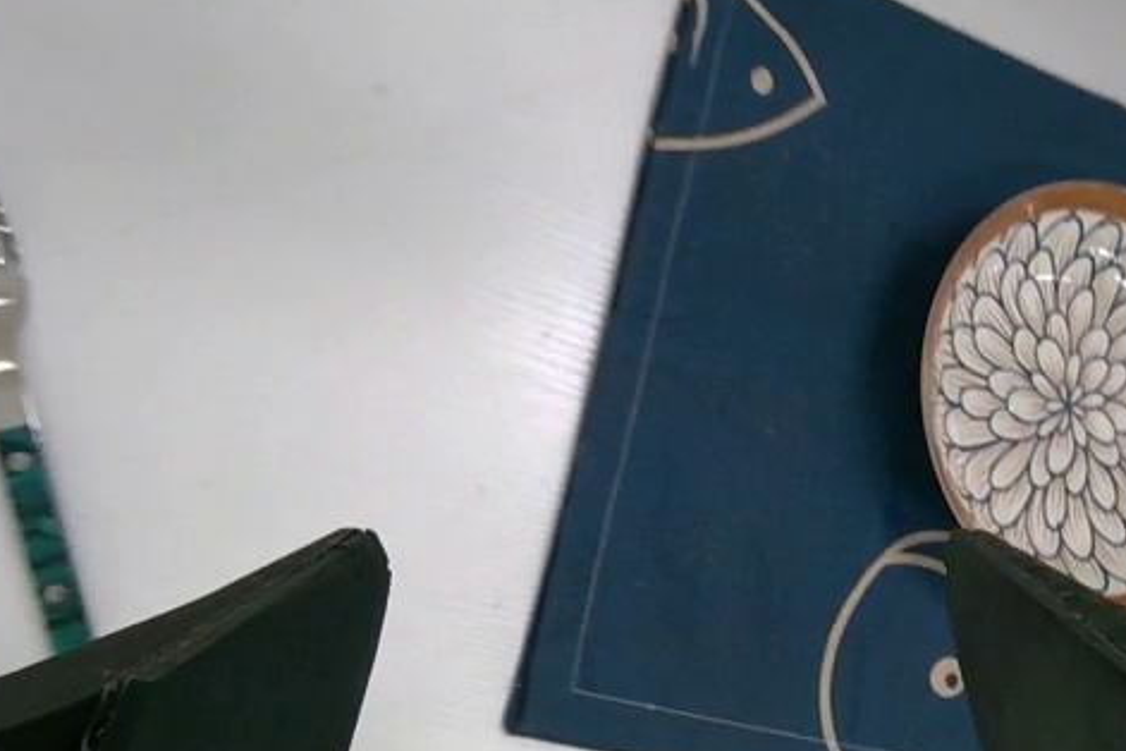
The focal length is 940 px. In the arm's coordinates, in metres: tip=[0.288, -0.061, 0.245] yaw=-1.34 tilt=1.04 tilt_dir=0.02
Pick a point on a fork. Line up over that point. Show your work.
Fork: pixel (1, 398)
Spot straight below the gripper: (483, 552)
Error right in the image ≈ -0.164 m
Error up in the image ≈ 0.053 m
Image right, in the arm's axes = (cos(yaw), sin(yaw)) = (cos(-1.34), sin(-1.34)) = (0.229, -0.973)
Image up, in the arm's axes = (-sin(yaw), cos(yaw)) = (0.973, 0.229)
Move = error right * image right + error up * image up = -0.164 * (0.229, -0.973) + 0.053 * (0.973, 0.229) = (0.014, 0.172) m
Goal = tip + move = (0.288, -0.061) + (0.014, 0.172) = (0.302, 0.111) m
Length of the move = sqrt(0.014^2 + 0.172^2) = 0.173 m
Lined up before the move (within 0.02 m)? 0.173 >= 0.02, so no
